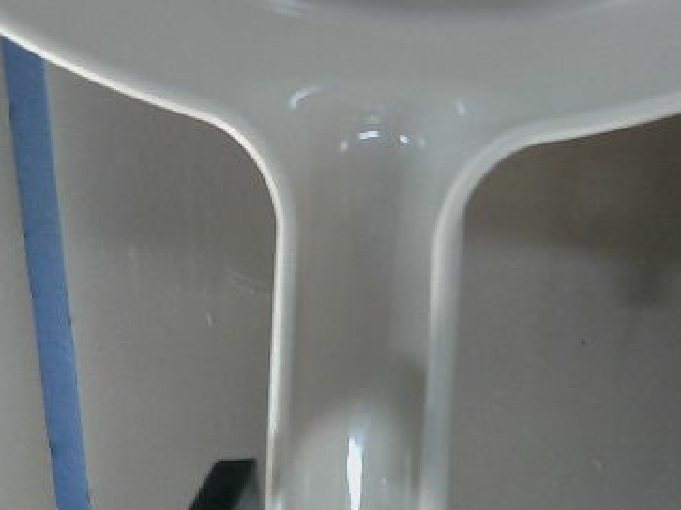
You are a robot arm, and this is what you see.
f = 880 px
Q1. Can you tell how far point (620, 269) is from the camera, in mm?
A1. roughly 206 mm

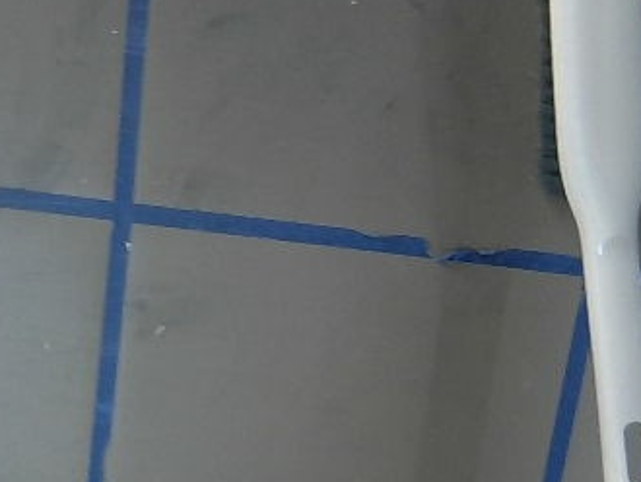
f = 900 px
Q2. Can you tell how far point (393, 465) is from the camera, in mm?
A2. roughly 468 mm

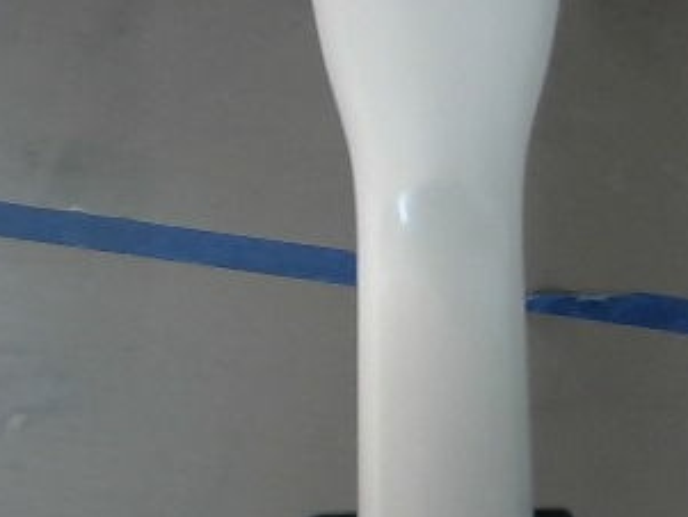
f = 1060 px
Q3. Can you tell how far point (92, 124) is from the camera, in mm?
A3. roughly 296 mm

